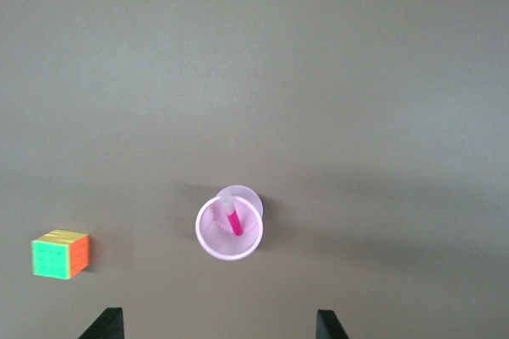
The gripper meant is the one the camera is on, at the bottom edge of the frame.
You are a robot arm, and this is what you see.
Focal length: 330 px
Tell me how far into the scene the colour cube sits, measured from the camera.
A. 763 millimeters
B. 1668 millimeters
C. 1128 millimeters
D. 516 millimeters
Answer:
D
What's the left-right separation from the fingertips to the colour cube?
A. right 275 millimeters
B. left 275 millimeters
Answer:
B
vertical offset of the pink marker from the tool axis in the tool frame?
A. down 47 millimeters
B. up 47 millimeters
Answer:
B
What's the depth to the pink marker?
A. 905 millimeters
B. 194 millimeters
C. 419 millimeters
Answer:
C
